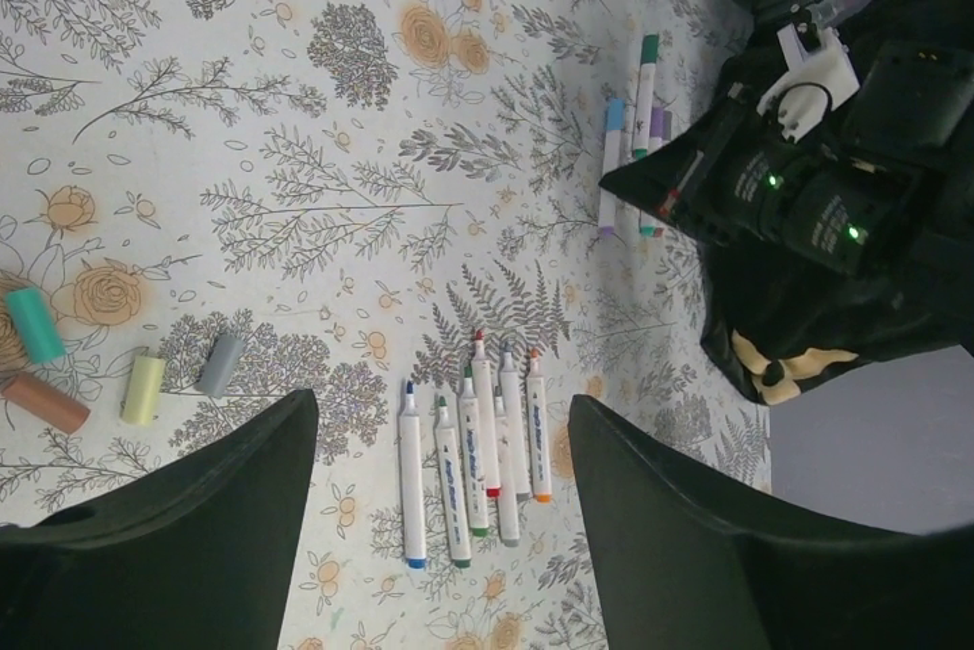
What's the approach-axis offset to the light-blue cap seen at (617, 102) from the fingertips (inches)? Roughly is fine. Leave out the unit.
15
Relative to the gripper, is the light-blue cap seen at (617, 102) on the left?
No
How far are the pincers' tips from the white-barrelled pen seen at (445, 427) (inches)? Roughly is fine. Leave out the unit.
9
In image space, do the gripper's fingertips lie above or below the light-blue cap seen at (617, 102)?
Below
